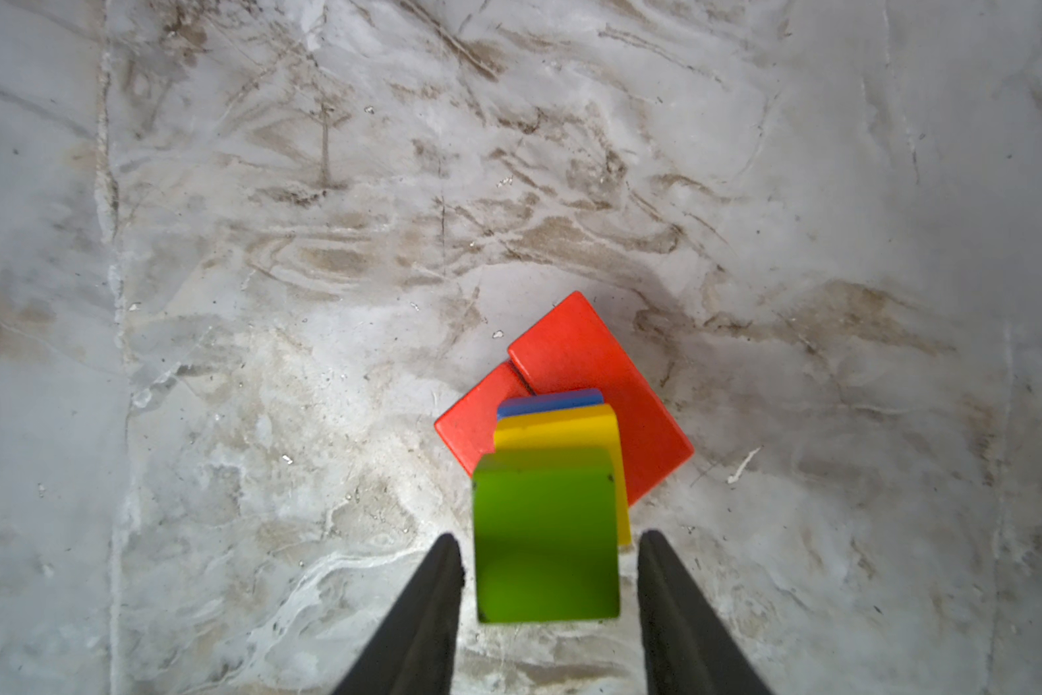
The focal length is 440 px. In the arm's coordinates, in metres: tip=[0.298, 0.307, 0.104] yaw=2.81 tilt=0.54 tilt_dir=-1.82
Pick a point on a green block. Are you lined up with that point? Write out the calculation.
Green block: pixel (544, 528)
Where the gripper would land: (545, 555)
Error right in the picture ≈ 0.000 m
Error up in the picture ≈ 0.006 m
Picture right, in the arm's axes = (cos(yaw), sin(yaw)) = (cos(2.81), sin(2.81)) = (-0.946, 0.326)
Picture up, in the arm's axes = (-sin(yaw), cos(yaw)) = (-0.326, -0.946)
Move = error right × picture right + error up × picture up = 0.000 × (-0.946, 0.326) + 0.006 × (-0.326, -0.946) = (-0.002, -0.006) m
Goal = tip + move = (0.298, 0.307) + (-0.002, -0.006) = (0.296, 0.301) m
Distance to move = √((-0.002)² + (-0.006)²) = 0.006 m
Lined up (within 0.02 m)? 0.006 < 0.02, so yes
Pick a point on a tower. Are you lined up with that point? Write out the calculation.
Tower: pixel (585, 357)
Where the gripper would land: (545, 555)
Error right in the picture ≈ 0.010 m
Error up in the picture ≈ 0.037 m
Picture right, in the arm's axes = (cos(yaw), sin(yaw)) = (cos(2.81), sin(2.81)) = (-0.946, 0.326)
Picture up, in the arm's axes = (-sin(yaw), cos(yaw)) = (-0.326, -0.946)
Move = error right × picture right + error up × picture up = 0.010 × (-0.946, 0.326) + 0.037 × (-0.326, -0.946) = (-0.022, -0.032) m
Goal = tip + move = (0.298, 0.307) + (-0.022, -0.032) = (0.276, 0.275) m
Distance to move = √((-0.022)² + (-0.032)²) = 0.039 m
Lined up (within 0.02 m)? 0.039 ≥ 0.02, so no
